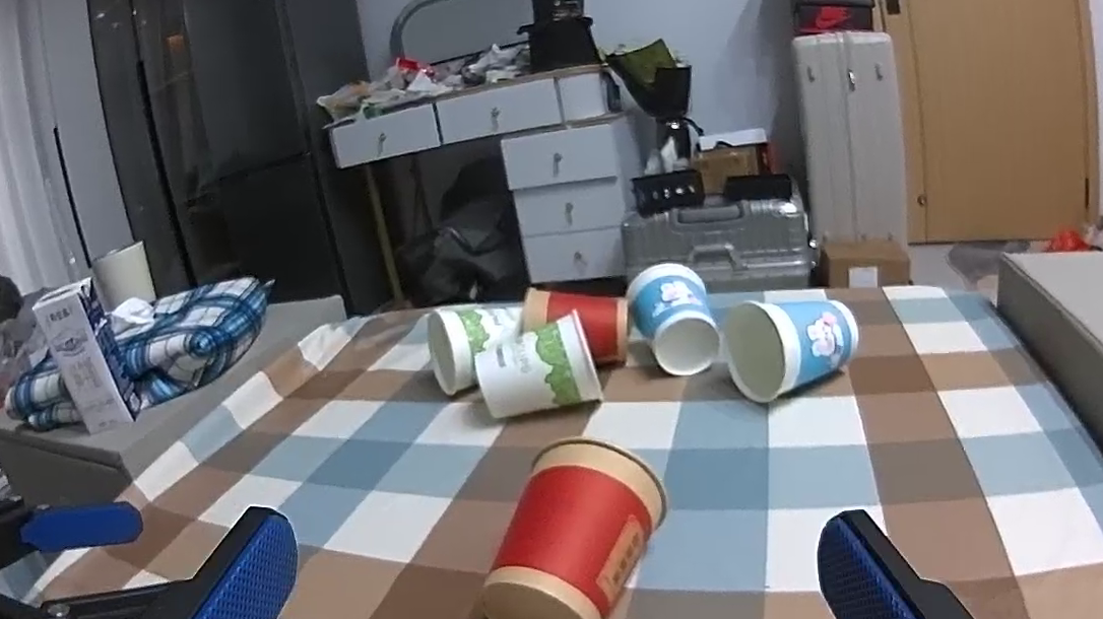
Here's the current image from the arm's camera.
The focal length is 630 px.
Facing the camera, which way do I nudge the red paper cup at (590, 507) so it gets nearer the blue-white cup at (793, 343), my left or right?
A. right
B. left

B

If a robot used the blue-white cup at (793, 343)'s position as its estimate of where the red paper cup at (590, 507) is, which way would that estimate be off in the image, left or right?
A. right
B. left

A

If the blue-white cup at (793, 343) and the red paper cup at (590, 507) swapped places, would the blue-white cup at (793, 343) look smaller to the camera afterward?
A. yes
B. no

B

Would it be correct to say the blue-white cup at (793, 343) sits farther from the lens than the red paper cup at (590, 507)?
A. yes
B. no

A

